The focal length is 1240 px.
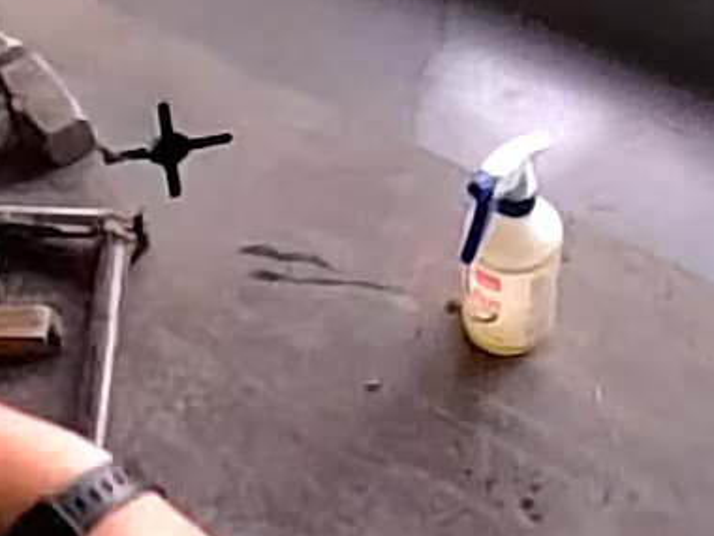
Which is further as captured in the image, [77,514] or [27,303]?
[27,303]

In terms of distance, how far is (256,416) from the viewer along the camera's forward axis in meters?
0.960

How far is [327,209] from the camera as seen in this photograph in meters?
1.065

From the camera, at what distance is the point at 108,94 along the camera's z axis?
1.261 metres

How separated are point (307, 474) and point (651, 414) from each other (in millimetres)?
263

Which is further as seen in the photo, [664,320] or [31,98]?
[31,98]

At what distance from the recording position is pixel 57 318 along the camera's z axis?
1017mm

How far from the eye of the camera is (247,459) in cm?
93.0

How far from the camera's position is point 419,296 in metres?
1.013

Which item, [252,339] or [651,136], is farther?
[651,136]

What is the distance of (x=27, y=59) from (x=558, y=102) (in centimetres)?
103.7

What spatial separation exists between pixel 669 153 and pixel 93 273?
3.731 feet

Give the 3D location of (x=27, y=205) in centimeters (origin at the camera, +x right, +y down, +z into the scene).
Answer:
(-26.9, -5.2, 106.7)

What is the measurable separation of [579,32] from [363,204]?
4.167 ft

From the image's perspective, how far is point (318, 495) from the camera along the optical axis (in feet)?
2.987

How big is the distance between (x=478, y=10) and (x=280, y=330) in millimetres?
1374

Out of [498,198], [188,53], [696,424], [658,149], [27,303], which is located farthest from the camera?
[658,149]

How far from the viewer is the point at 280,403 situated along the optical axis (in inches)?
38.07

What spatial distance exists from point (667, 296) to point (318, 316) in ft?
0.930

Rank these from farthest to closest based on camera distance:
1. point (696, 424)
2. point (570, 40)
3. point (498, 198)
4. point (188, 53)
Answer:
point (570, 40)
point (188, 53)
point (696, 424)
point (498, 198)

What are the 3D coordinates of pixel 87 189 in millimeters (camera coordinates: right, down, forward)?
(-229, -68, 1106)

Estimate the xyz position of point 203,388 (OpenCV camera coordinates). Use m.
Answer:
(-0.116, 0.092, 0.979)

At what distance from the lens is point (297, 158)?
3.629 ft
